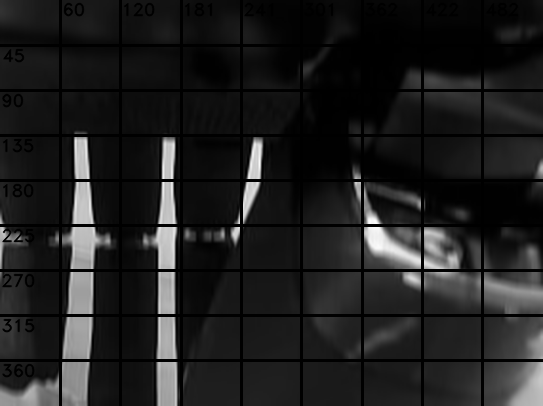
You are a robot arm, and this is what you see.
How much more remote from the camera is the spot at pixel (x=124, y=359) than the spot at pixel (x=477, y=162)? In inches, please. 2.6
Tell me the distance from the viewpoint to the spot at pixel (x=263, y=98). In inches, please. 2.6
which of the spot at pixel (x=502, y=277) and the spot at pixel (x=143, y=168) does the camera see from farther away spot at pixel (x=143, y=168)
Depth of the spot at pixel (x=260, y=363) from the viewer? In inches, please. 2.5
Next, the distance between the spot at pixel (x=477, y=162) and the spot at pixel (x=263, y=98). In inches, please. 0.9
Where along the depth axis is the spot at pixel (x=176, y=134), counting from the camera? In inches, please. 2.9
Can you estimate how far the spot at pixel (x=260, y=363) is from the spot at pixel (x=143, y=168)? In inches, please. 2.9
